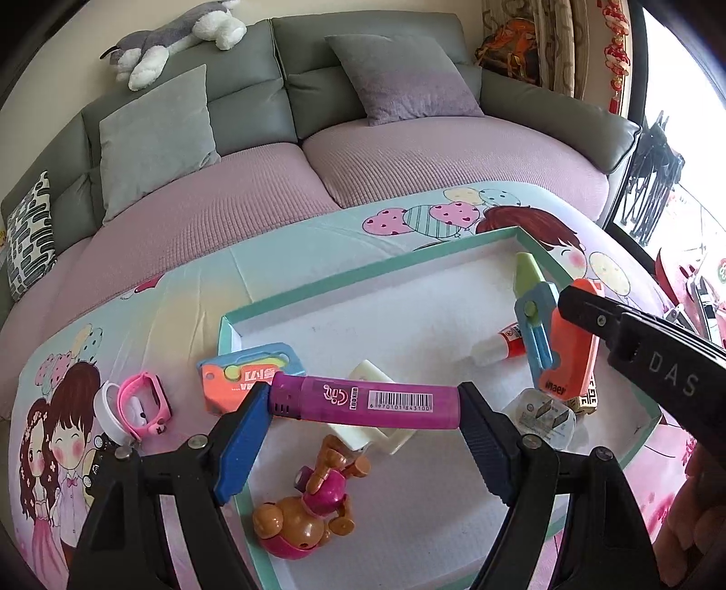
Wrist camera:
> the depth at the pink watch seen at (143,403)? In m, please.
0.188
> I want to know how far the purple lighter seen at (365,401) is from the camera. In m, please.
0.105
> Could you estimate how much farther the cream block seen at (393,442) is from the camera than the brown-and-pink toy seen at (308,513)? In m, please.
0.028
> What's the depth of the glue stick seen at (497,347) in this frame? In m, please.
0.176
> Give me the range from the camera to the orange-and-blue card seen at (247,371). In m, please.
0.162
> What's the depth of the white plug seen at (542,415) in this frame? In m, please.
0.120
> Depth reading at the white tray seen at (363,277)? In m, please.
0.225
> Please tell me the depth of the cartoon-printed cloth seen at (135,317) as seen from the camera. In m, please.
0.256
